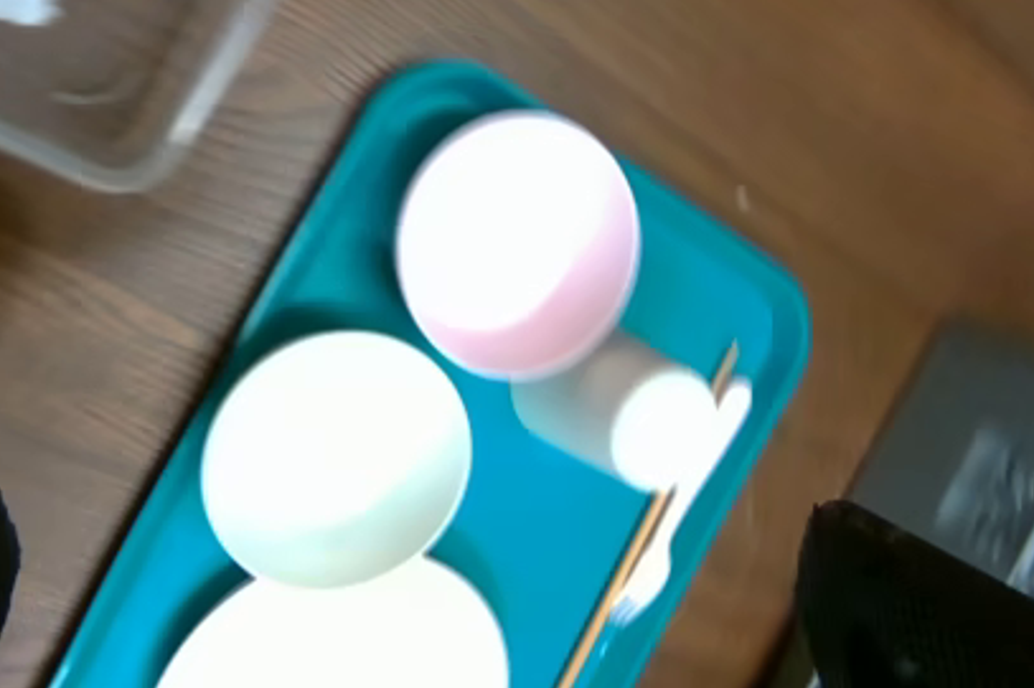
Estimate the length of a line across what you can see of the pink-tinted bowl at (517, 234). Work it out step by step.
Actual size ≈ 12.3 cm
Edges: (518, 112), (518, 379)
Size in the image = 379 − 112 = 267 px
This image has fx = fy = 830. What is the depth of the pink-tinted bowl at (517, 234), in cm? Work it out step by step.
Depth = focal length × actual size / size in the image = 830 × 12.3 / 267 = 38.2 cm
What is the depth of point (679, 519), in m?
0.48
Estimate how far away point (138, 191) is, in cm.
36.4
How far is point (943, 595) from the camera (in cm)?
7.1
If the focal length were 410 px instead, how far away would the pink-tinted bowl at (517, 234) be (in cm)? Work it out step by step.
Depth = focal length × actual size / size in the image = 410 × 12.3 / 267 = 18.9 cm
